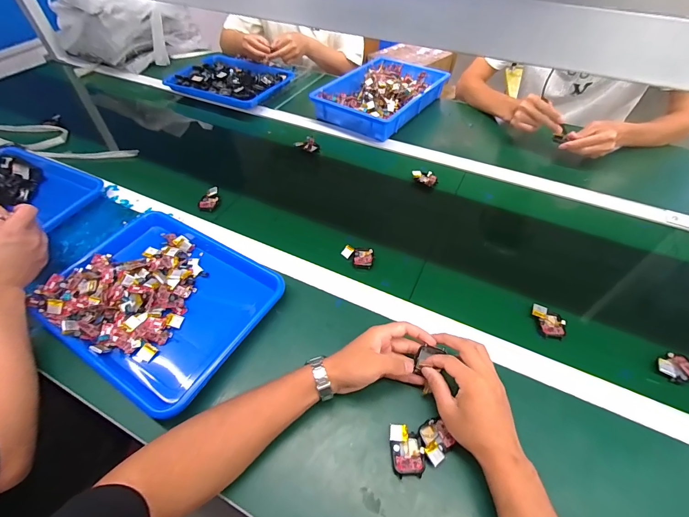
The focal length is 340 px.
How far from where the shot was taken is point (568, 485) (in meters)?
0.391

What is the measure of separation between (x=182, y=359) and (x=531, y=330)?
0.515 metres

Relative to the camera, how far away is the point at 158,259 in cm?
54.8

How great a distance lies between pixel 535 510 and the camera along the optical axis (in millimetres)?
317

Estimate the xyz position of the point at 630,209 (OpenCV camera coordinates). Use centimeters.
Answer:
(57.6, -9.8, 67.7)

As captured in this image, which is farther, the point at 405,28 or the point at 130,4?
the point at 130,4

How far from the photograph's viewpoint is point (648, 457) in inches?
15.54

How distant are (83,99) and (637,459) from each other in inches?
67.40

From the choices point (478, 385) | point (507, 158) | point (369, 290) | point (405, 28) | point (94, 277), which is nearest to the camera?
point (405, 28)

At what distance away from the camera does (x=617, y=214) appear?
68.3 centimetres

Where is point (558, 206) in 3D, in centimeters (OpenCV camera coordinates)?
(45.2, -11.0, 70.9)

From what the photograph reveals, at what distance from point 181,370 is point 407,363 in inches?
12.15

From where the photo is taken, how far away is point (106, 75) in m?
1.122

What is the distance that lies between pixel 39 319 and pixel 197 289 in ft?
0.708

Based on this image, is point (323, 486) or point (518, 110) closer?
point (323, 486)

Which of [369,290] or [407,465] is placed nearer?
[407,465]

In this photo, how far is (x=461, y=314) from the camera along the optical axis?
1.790ft

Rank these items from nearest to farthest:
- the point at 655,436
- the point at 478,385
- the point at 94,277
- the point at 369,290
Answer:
the point at 478,385
the point at 655,436
the point at 94,277
the point at 369,290

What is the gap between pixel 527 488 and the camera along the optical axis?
1.074 ft

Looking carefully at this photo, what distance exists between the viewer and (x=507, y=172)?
76.4cm

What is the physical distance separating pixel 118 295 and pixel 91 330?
6.0 centimetres

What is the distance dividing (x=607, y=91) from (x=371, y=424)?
98.2 cm

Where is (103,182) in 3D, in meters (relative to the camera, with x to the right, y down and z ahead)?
(-0.492, -0.155, 0.684)
